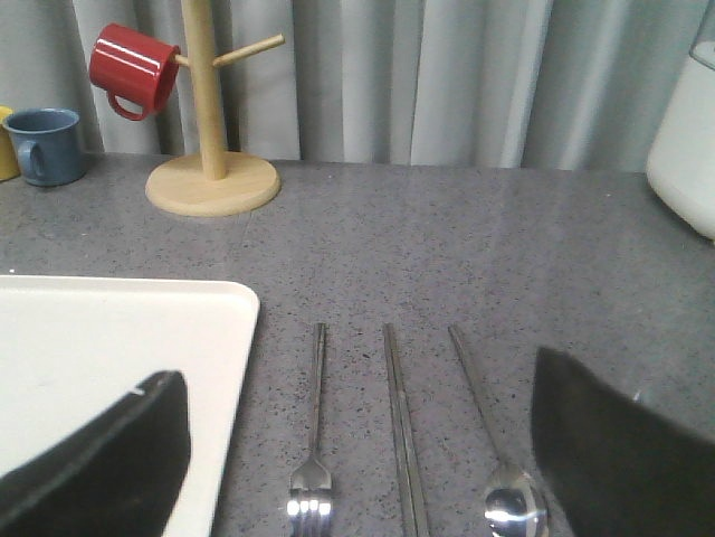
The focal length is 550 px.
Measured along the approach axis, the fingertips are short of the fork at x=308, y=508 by 14.5 cm.
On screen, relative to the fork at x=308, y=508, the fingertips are higher.
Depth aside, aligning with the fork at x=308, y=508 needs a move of 3.0 cm to the left and 17.3 cm down.
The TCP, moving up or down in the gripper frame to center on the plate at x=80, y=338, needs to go 13.6 cm down.
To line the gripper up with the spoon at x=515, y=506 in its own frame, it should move 9.0 cm to the right and 17.9 cm down.
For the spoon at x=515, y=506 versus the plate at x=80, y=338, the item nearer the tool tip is the spoon.
